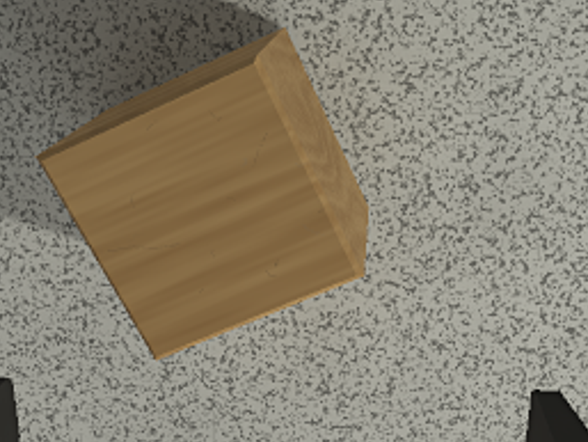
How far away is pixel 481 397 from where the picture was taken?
0.247m

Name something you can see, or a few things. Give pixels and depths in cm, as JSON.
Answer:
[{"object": "cube", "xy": [216, 195], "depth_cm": 18.2}]

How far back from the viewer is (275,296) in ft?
0.616

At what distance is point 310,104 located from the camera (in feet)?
0.682

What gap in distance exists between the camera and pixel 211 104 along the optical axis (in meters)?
0.176
